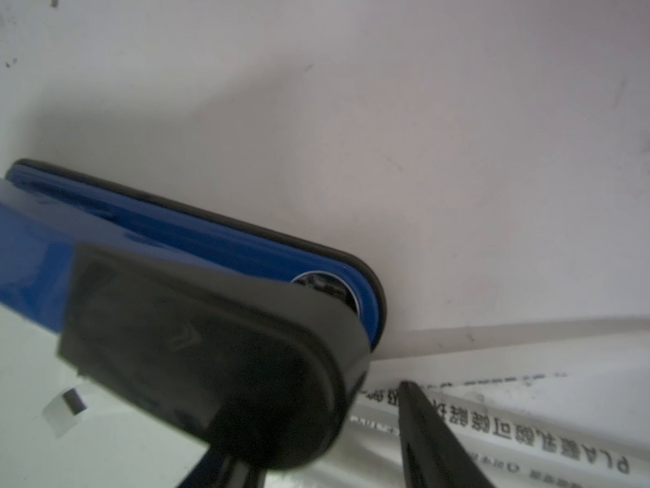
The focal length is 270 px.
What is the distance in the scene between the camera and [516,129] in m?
0.091

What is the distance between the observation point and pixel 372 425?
105 millimetres

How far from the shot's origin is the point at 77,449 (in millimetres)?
122

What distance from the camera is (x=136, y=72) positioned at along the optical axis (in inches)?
4.20

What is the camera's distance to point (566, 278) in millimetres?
92

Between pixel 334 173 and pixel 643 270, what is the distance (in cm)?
10.7

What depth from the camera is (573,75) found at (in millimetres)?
88

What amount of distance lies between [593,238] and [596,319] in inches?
1.02

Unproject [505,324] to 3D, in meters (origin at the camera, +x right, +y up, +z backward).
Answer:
(0.064, -0.027, -0.097)

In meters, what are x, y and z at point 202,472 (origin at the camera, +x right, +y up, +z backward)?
(-0.027, -0.047, -0.061)

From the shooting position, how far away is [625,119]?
0.087 meters

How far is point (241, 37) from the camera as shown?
101 mm

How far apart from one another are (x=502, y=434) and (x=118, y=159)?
17.3 centimetres

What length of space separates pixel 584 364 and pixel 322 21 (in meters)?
0.145

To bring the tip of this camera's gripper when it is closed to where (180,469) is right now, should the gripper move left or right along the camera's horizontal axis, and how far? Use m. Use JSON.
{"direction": "left", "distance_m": 0.063}

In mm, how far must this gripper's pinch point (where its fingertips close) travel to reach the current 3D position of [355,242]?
52

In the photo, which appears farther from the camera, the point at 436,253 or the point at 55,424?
the point at 55,424

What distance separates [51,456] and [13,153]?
12.5 centimetres

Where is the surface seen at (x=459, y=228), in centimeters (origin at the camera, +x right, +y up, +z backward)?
(4.7, 0.5, -9.6)

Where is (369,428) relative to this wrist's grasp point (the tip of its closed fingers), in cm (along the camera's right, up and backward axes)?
(1.5, -1.5, -0.9)

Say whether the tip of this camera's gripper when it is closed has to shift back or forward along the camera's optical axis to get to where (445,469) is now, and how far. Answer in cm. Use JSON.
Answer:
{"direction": "back", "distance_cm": 3.6}

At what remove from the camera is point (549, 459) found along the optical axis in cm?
9.3

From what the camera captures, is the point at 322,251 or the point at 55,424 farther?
the point at 55,424
